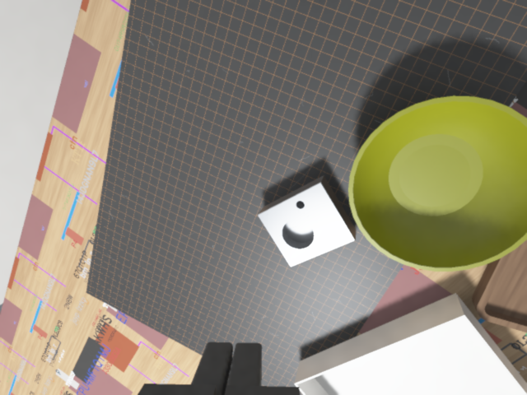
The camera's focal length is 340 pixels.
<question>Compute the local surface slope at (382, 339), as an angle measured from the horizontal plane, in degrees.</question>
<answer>90°.</answer>
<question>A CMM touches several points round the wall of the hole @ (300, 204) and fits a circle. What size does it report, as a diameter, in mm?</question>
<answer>7mm.</answer>
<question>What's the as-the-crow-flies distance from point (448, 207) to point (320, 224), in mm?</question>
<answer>96mm.</answer>
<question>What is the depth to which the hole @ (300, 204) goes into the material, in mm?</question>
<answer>10mm.</answer>
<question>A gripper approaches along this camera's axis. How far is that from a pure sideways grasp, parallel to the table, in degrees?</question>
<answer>64°.</answer>
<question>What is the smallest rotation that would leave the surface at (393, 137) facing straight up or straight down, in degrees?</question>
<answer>50°.</answer>
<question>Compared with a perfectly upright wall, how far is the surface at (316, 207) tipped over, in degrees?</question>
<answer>90°.</answer>
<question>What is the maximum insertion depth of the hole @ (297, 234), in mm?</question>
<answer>12mm.</answer>
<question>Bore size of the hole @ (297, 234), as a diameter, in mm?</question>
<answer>27mm.</answer>
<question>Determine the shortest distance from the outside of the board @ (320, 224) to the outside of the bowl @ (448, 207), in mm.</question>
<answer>18mm.</answer>
